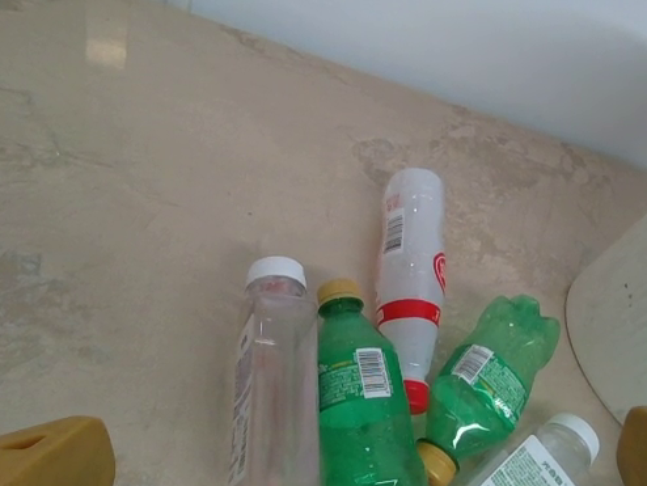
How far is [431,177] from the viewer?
17.28 inches

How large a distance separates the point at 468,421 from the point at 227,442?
0.16 m

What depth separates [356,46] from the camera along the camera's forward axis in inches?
24.38

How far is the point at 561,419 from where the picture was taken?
365 mm

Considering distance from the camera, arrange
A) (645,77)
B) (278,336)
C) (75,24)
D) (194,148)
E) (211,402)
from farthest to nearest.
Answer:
(645,77)
(75,24)
(194,148)
(211,402)
(278,336)

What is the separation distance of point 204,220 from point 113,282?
0.09 metres

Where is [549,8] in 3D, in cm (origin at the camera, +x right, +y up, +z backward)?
(25.9, 26.9, -56.7)

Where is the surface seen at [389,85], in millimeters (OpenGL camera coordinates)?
(81, 191, -620)

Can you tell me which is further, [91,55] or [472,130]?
[472,130]

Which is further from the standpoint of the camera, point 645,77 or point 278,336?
point 645,77

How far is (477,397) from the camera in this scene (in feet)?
1.10

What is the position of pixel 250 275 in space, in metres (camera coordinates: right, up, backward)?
(-0.048, -0.022, -0.343)

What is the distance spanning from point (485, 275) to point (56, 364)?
0.36 m

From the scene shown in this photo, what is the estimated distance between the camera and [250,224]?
0.42 m

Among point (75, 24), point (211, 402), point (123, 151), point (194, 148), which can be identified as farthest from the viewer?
point (75, 24)

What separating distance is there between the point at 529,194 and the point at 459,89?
17.1 cm

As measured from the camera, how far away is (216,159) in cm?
45.2

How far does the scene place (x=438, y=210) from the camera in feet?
1.39

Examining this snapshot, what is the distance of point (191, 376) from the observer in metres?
0.33

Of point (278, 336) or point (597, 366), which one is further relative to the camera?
point (597, 366)

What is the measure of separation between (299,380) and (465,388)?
0.12 metres

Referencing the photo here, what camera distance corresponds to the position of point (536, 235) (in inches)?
21.39

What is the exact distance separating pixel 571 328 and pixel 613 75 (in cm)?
36.0
